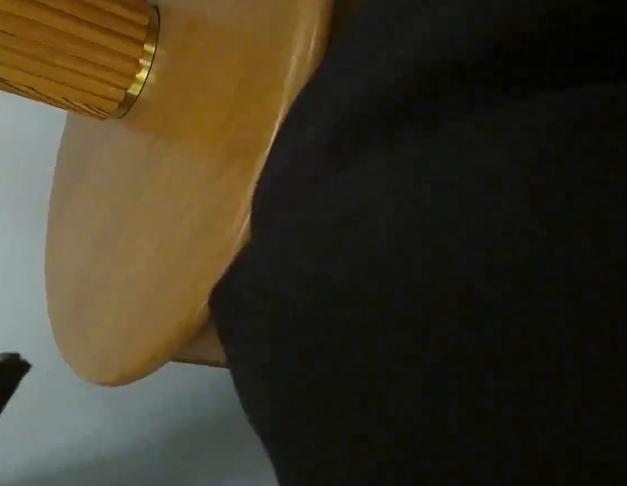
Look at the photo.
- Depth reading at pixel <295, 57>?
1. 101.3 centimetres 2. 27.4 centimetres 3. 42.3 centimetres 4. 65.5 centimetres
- 2
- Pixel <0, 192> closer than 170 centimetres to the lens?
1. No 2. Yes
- 2
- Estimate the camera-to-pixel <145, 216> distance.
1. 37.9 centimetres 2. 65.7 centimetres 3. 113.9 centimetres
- 1
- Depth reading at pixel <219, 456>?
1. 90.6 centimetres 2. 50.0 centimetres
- 1
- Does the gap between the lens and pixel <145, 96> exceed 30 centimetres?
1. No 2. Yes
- 2
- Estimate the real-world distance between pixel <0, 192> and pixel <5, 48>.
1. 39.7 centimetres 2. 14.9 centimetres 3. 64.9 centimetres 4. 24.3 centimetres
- 1
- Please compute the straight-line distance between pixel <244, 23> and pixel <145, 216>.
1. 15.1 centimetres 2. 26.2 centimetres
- 1
